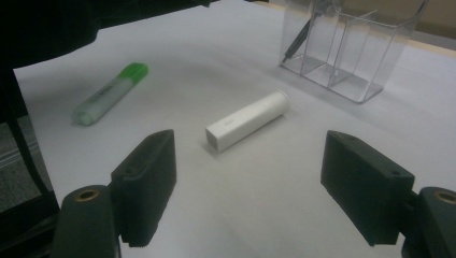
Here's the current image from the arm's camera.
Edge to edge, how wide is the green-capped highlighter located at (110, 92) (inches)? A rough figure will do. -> 1 inch
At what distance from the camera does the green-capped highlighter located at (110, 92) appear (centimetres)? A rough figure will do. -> 27 centimetres
